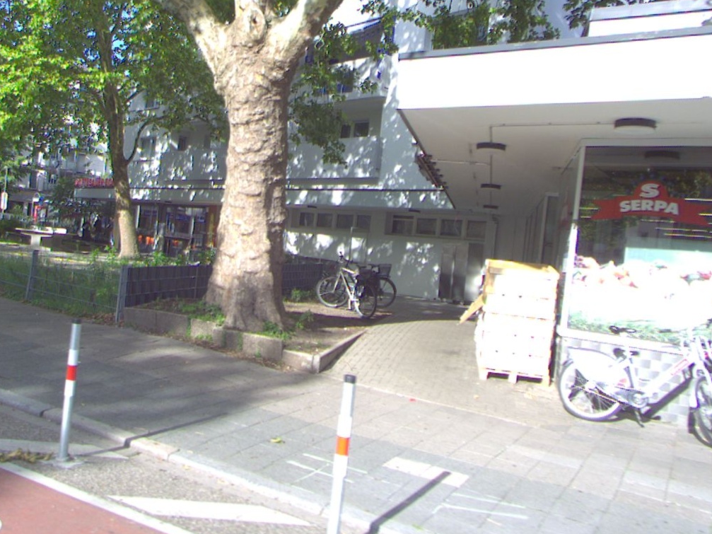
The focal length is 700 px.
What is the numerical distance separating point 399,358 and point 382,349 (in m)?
0.52

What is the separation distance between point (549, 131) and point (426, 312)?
29.7 ft

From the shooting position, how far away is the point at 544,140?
8.73 metres

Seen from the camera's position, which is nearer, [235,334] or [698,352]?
[698,352]

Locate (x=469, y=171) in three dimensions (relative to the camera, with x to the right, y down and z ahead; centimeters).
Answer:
(187, -156, 1216)

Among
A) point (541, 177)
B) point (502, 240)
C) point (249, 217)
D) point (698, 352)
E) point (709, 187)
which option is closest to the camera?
point (698, 352)

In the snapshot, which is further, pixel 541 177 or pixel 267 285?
pixel 541 177

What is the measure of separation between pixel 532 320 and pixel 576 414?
1.36 metres

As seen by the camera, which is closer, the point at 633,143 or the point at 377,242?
the point at 633,143

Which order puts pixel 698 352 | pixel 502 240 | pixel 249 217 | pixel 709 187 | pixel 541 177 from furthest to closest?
pixel 502 240
pixel 541 177
pixel 709 187
pixel 249 217
pixel 698 352

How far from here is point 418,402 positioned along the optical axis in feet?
25.1

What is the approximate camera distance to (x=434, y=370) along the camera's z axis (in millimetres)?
9089

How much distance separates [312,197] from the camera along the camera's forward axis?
80.3 ft

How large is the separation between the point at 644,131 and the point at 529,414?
2.98 metres

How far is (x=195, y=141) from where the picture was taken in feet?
117

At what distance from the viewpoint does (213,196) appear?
28882 mm

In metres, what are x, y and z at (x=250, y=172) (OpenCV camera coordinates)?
(-1.36, -1.17, 8.83)

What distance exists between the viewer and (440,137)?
30.0 ft

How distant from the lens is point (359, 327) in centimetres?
1174

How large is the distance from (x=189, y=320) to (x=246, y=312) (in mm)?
788

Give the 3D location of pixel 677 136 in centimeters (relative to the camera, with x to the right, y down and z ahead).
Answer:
(336, -134, 796)

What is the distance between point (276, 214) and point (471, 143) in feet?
8.86

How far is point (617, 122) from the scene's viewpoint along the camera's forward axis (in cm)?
747
